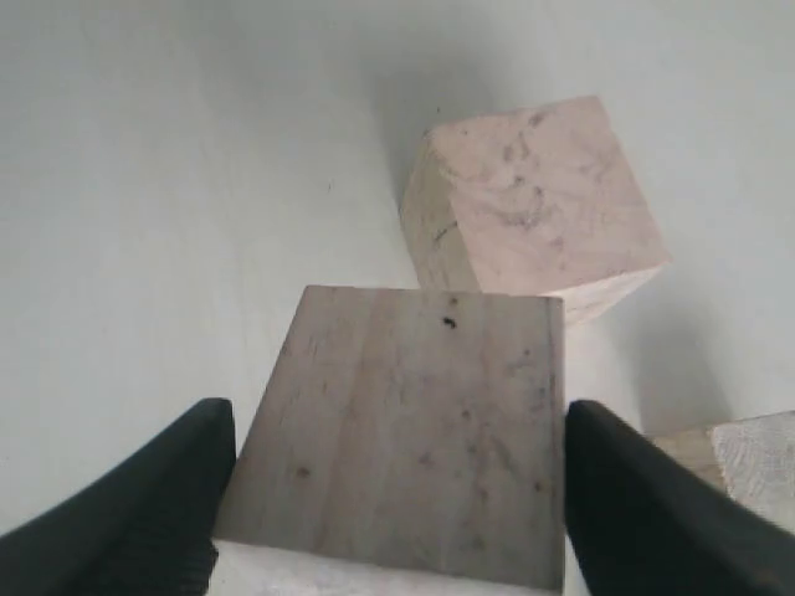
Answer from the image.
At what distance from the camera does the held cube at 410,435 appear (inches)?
The camera is 4.7 in from the held cube at 410,435.
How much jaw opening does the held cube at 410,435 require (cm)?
The held cube at 410,435: about 6.1 cm.
